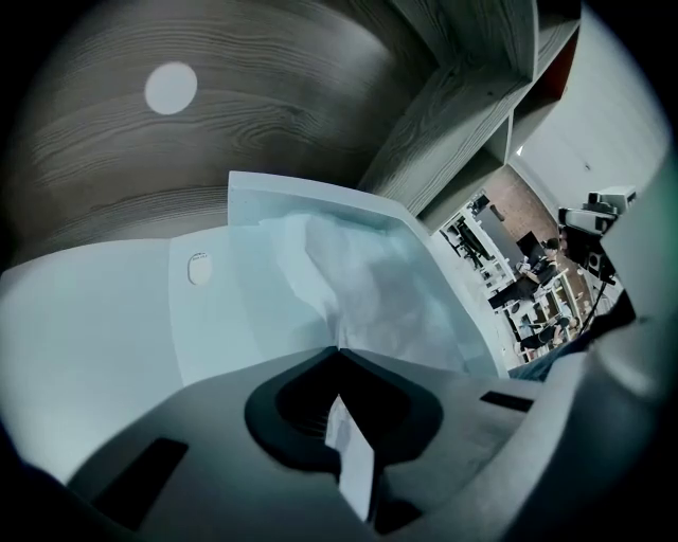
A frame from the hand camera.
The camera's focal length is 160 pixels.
What distance separates the spot at 355,179 from the camera?

28.4 centimetres.

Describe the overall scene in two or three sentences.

A fisheye view from a gripper looks down at an open, pale drawer with whitish, translucent-looking material inside. Grey wood-grain surfaces and shelving are above it. On the right, a cluttered room with desks and dark equipment can be seen in the background.

Please report the distance between the lens and the point at 198,268.

10.3 centimetres.

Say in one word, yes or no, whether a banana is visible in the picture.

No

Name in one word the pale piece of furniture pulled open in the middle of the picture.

Drawer

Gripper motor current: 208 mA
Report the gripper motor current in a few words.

208 mA

